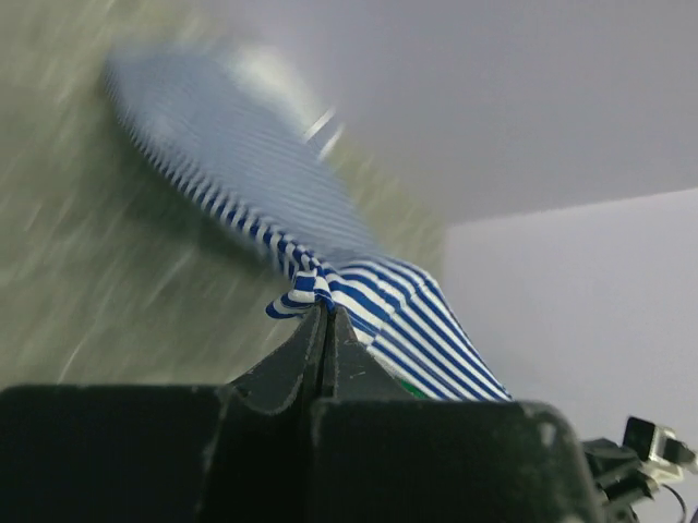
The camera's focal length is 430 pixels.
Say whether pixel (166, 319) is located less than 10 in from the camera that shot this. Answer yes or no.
no
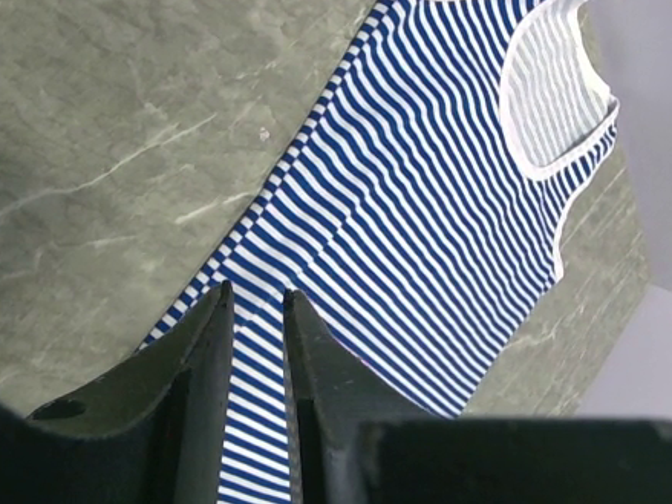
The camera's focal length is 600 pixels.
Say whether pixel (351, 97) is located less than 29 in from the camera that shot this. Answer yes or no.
yes
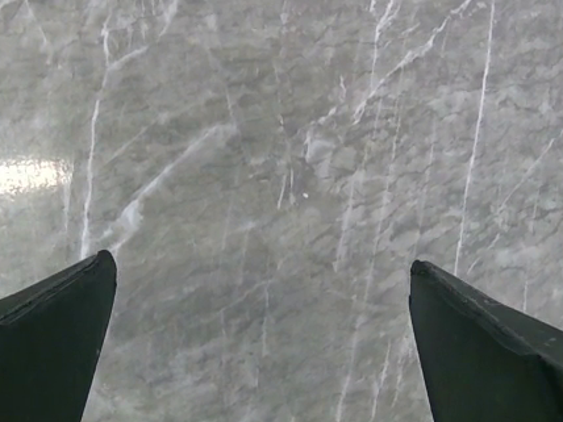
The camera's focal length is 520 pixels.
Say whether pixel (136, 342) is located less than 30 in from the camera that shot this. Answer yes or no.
yes
